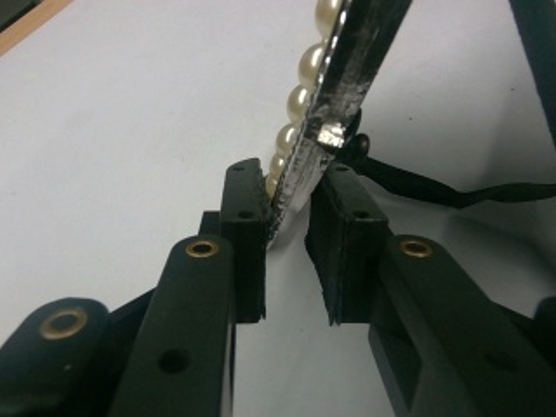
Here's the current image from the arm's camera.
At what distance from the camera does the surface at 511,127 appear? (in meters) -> 0.167 m or so.
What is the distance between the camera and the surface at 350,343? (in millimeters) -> The camera is 129 mm from the surface at 350,343.
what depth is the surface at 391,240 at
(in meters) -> The depth is 0.081 m.
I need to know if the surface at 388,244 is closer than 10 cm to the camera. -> Yes
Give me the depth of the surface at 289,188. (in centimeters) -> Roughly 8.9 cm.
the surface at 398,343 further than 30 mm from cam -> Yes
